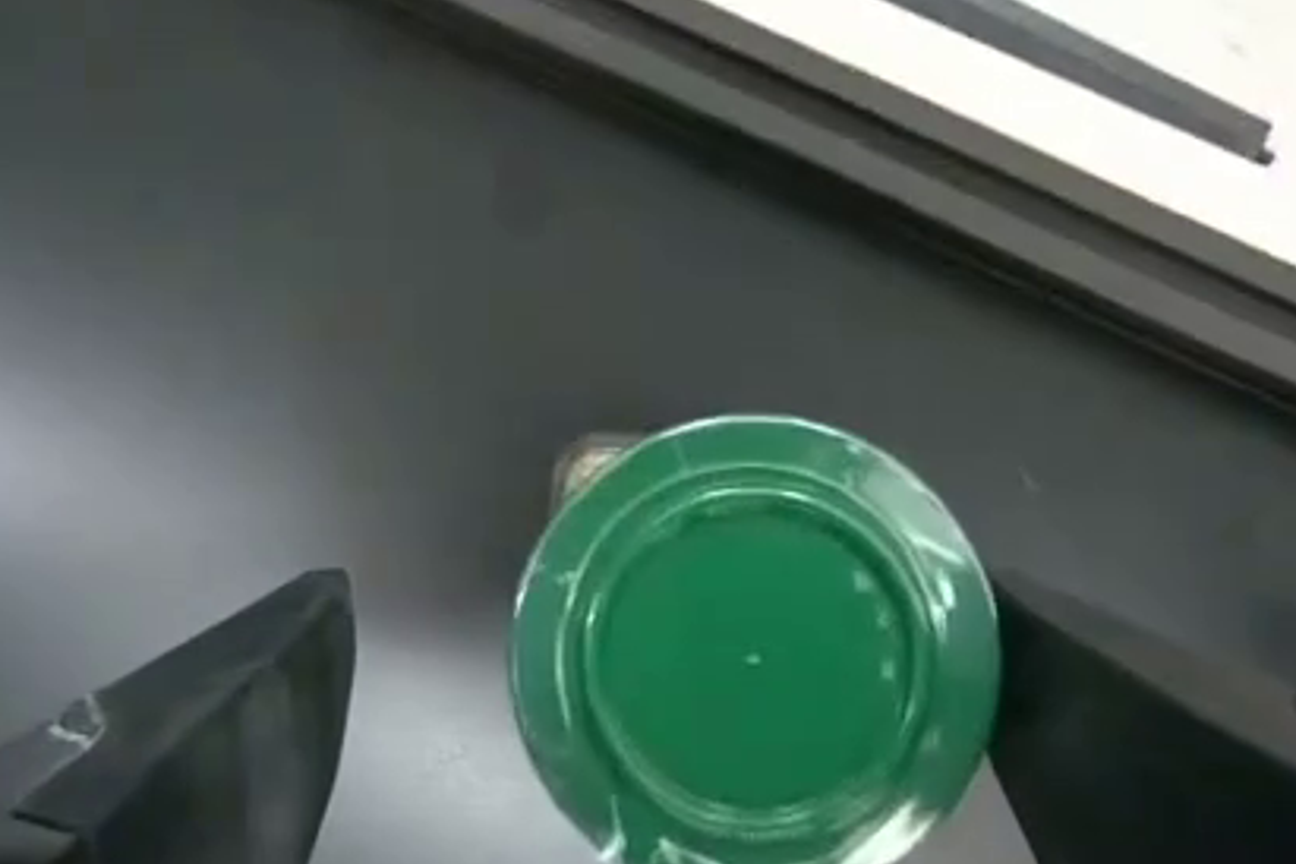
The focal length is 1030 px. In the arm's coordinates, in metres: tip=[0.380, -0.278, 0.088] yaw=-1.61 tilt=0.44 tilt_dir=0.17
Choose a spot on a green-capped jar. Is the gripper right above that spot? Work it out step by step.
Green-capped jar: at (755, 613)
Where the gripper would land: (684, 622)
Error right in the image ≈ 0.006 m
Error up in the image ≈ 0.002 m
Image right, in the arm's axes = (cos(yaw), sin(yaw)) = (cos(-1.61), sin(-1.61)) = (-0.039, -0.999)
Image up, in the arm's axes = (-sin(yaw), cos(yaw)) = (0.999, -0.039)
Move = error right * image right + error up * image up = 0.006 * (-0.039, -0.999) + 0.002 * (0.999, -0.039) = (0.002, -0.006) m
Target = tip + move = (0.380, -0.278) + (0.002, -0.006) = (0.382, -0.284) m
Distance to move = sqrt(0.002^2 + (-0.006)^2) = 0.006 m
Lined up (within 0.02 m)? 0.006 < 0.02, so yes
